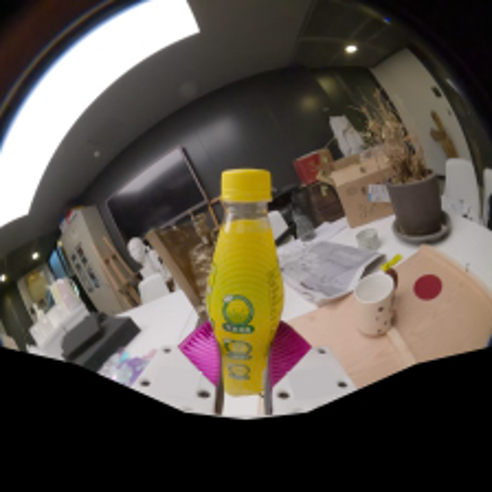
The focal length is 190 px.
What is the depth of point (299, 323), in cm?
45.9
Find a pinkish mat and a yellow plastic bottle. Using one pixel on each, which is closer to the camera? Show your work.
Pinkish mat: pixel (363, 330), depth ≈ 30.0 cm
Yellow plastic bottle: pixel (244, 286), depth ≈ 9.7 cm
Comparison: 9.7 < 30.0
Closer: yellow plastic bottle
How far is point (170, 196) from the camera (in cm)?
238.3
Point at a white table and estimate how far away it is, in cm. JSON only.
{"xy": [165, 326], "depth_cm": 80.1}
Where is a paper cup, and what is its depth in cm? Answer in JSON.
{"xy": [376, 302], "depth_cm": 25.7}
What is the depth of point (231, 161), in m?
2.33
